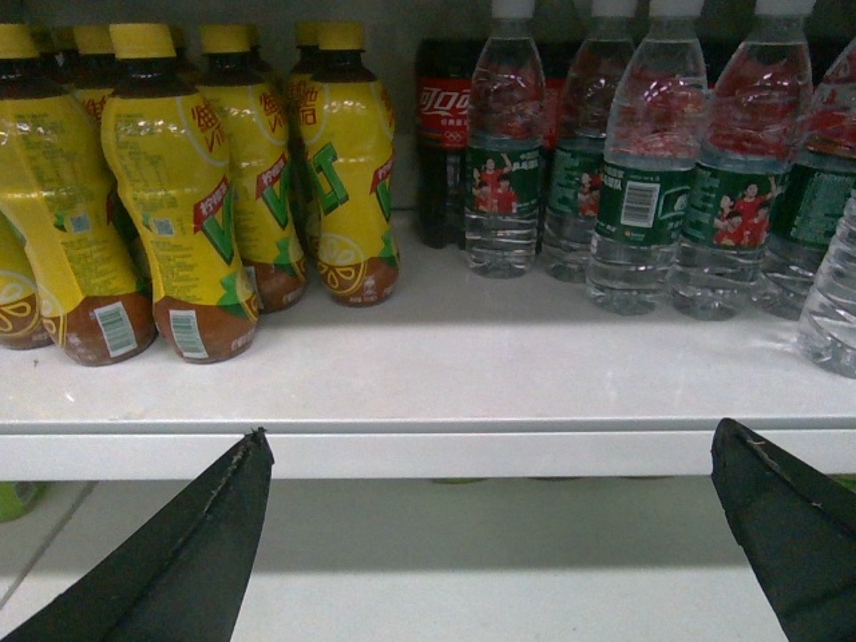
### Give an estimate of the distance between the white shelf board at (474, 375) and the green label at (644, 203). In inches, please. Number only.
6.7

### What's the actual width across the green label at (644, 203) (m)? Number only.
0.059

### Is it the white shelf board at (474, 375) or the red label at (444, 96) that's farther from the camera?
red label

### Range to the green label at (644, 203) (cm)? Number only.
37.7

